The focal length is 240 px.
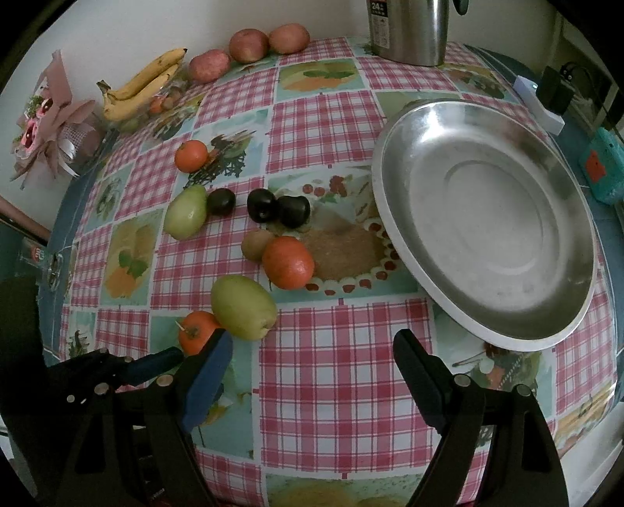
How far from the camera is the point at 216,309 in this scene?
0.499 ft

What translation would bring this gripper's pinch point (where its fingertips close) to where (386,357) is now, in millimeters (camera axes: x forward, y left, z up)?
(17, -49, -23)

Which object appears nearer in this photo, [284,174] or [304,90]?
[284,174]

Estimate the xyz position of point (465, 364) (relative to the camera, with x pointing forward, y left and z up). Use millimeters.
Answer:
(131, -108, -67)

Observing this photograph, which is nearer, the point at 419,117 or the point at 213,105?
the point at 419,117

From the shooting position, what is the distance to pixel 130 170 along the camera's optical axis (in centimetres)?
28.5

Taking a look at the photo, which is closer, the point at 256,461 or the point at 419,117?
the point at 256,461

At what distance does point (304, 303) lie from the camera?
0.171m

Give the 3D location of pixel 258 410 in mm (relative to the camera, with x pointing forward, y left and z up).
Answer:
(149, 38, -104)

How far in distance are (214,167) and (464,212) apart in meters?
0.252

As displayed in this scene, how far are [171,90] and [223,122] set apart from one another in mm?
200

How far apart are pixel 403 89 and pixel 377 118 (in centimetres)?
8.0

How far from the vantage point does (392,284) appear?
0.531ft

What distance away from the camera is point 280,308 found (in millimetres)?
173

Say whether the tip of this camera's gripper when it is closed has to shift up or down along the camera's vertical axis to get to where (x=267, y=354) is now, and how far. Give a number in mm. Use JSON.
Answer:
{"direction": "down", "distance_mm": 26}

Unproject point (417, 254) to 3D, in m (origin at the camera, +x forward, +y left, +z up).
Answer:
(0.145, -0.069, 0.009)

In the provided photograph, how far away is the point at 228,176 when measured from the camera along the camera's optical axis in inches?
8.77

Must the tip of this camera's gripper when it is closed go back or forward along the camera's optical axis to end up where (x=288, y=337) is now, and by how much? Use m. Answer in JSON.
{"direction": "forward", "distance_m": 0.036}

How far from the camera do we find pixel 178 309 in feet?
0.623

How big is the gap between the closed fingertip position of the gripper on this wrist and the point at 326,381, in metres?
0.046

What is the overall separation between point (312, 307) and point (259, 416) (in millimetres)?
91

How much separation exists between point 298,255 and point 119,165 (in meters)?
0.415

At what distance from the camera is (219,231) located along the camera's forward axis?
0.205 m

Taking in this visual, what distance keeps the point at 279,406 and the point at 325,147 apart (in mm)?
225

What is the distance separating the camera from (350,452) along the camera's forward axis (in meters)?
0.126

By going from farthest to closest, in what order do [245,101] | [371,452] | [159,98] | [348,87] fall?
[159,98] → [245,101] → [348,87] → [371,452]

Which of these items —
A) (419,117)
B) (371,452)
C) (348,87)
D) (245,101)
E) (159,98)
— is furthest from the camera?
(159,98)
